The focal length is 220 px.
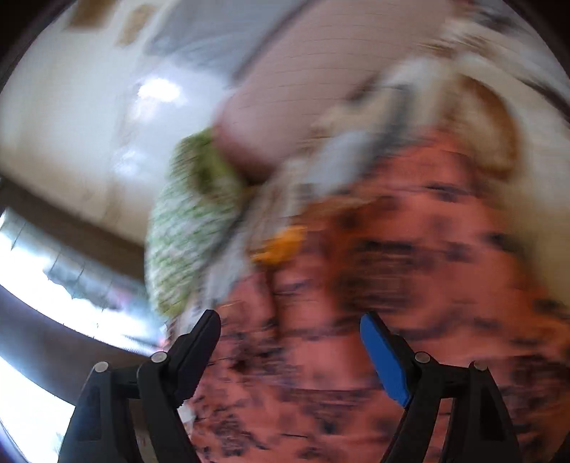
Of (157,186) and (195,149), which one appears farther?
(157,186)

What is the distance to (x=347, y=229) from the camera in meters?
0.180

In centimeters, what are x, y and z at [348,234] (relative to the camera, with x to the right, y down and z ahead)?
(5.3, 0.2, 17.8)

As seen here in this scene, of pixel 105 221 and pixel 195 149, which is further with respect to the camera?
pixel 105 221

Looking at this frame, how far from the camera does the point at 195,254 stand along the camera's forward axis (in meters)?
0.505

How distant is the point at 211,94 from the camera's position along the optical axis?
615 millimetres

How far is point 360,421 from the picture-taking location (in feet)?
0.308

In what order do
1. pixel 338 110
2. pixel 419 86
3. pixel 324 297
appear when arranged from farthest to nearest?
1. pixel 338 110
2. pixel 419 86
3. pixel 324 297

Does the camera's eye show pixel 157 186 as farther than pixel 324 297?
Yes

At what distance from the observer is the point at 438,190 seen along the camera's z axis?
12.2 centimetres

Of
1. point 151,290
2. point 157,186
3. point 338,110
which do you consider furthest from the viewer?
point 157,186

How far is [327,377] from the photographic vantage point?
0.128 meters

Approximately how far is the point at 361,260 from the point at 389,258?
0.082 feet

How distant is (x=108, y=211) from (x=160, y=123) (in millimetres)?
713

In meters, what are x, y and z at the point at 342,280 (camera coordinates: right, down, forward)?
(0.043, 0.037, 0.160)

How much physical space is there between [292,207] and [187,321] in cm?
41.3

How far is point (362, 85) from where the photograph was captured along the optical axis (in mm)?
306

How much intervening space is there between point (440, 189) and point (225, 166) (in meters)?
0.487

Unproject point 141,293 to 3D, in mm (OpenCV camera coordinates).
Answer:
(-765, 313, 958)

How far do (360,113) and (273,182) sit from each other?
0.201m

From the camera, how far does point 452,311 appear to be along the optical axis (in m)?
0.089

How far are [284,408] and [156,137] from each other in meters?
0.945

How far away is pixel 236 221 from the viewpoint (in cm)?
47.9
